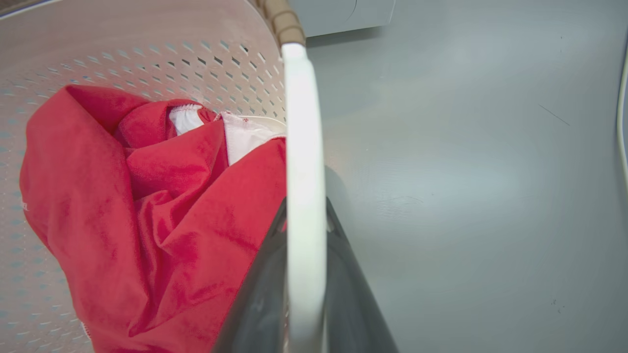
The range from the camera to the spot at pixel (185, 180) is 6.5 inches.
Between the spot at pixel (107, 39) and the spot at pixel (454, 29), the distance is 13.0 inches.
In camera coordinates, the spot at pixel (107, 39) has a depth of 6.1 inches.
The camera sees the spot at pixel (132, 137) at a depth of 7.2 inches.
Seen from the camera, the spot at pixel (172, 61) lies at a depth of 6.8 inches.
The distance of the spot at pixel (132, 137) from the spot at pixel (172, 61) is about 2.6 inches.
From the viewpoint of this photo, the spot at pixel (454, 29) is 10.6 inches away.
